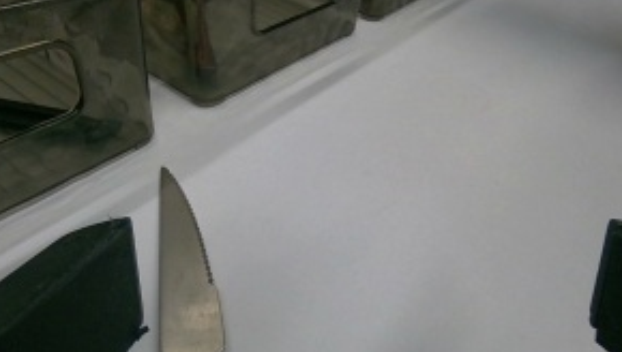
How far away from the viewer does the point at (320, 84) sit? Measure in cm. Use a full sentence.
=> The range from the camera to the point at (320, 84) is 29.0cm.
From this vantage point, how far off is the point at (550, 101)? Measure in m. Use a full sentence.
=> The point at (550, 101) has a depth from the camera of 0.312m.
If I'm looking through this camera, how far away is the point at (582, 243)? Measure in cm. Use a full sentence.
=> The depth of the point at (582, 243) is 21.6cm.
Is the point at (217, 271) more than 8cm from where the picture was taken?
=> yes
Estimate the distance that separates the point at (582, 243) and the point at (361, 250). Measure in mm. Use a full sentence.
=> The point at (582, 243) and the point at (361, 250) sit about 110mm from each other.
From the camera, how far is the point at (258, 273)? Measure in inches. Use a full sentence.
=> The distance from the camera to the point at (258, 273) is 7.2in.
